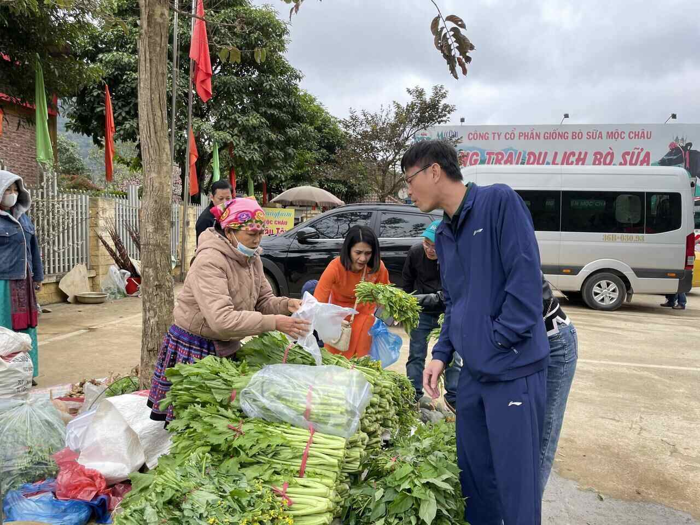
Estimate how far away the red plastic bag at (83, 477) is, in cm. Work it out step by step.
Opposite edges: (55, 481), (106, 481)
True size ≈ 28.0 cm
Size in pixels = 106 − 55 = 51 px
Focal length ≈ 500 px
Distance from the camera = focal length × true size ÷ size in pixels = 500 × 28.0 ÷ 51 = 274.5 cm
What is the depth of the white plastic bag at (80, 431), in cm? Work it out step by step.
Opposite edges: (93, 409), (75, 451)
True size ≈ 27.9 cm
Size in pixels = √((93 − 75)² + (451 − 409)²) = 46 px
Distance from the camera = focal length × true size ÷ size in pixels = 500 × 27.9 ÷ 46 = 303.3 cm
